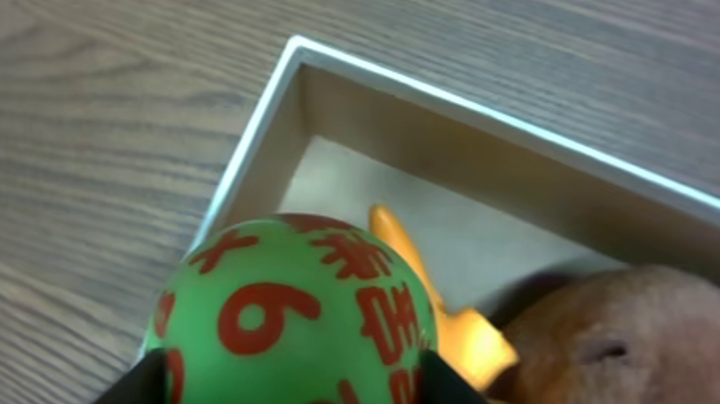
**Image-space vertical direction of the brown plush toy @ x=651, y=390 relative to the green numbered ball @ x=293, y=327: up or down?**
Down.

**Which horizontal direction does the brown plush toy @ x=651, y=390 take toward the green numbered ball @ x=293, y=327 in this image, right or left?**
Left.

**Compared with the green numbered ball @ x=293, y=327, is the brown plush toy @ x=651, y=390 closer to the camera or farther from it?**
Farther.

